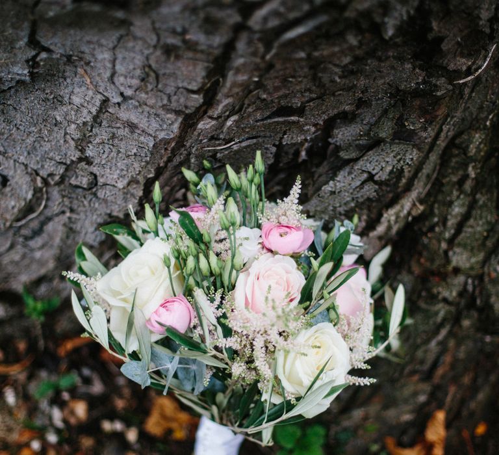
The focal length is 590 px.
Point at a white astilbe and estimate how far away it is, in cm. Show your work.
Location: (260, 339)
Edge pixels: (234, 377), (285, 305)
Size in the image = sqrt((285 - 234)^2 + (377 - 305)^2) = 88 px
Actual size ≈ 6.8 cm
Depth = focal length * actual size / size in the image = 590 * 6.8 / 88 = 45.6 cm
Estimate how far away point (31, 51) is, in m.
0.490
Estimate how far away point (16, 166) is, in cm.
57.9
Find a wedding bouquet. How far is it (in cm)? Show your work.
Location: (238, 305)
Edge pixels: (64, 273), (397, 341)
Size in the image = sqrt((397 - 64)^2 + (341 - 273)^2) = 340 px
Actual size ≈ 27.4 cm
Depth = focal length * actual size / size in the image = 590 * 27.4 / 340 = 47.5 cm
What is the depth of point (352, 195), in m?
0.603
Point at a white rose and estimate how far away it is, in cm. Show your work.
Location: (145, 284)
Edge pixels: (112, 333), (163, 242)
Size in the image = sqrt((163 - 112)^2 + (333 - 242)^2) = 104 px
Actual size ≈ 8.3 cm
Depth = focal length * actual size / size in the image = 590 * 8.3 / 104 = 47.1 cm
